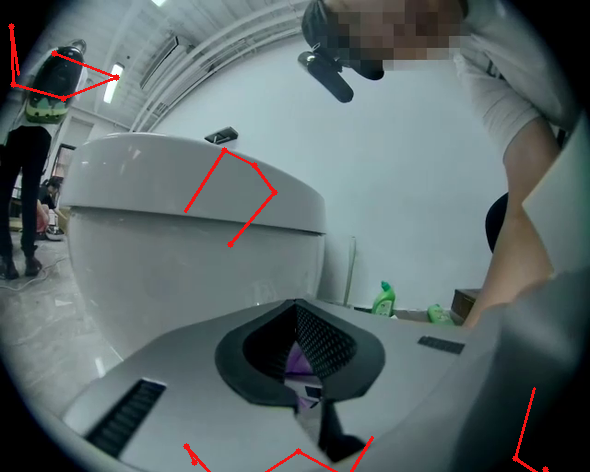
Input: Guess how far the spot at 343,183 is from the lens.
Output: 22.6 inches
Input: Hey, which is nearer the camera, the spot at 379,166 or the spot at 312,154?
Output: The spot at 379,166
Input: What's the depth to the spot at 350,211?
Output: 22.1 inches
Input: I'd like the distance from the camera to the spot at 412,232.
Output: 18.3 inches
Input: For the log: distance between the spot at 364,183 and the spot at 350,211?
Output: 5.4 inches
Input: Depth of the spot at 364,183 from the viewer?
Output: 21.3 inches
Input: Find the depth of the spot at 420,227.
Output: 17.8 inches
